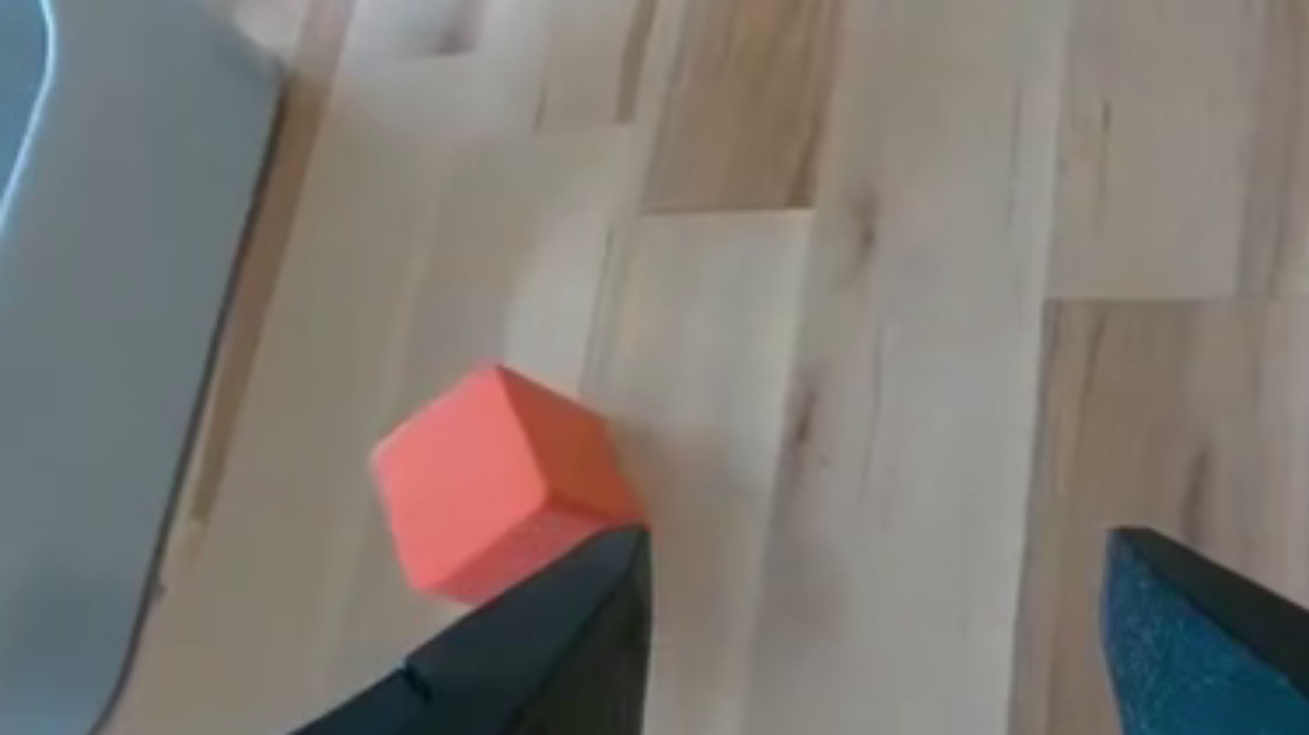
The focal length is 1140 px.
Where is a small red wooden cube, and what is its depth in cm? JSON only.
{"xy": [498, 481], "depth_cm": 18.4}
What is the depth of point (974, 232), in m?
0.199
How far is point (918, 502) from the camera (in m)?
0.188
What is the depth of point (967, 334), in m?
0.194
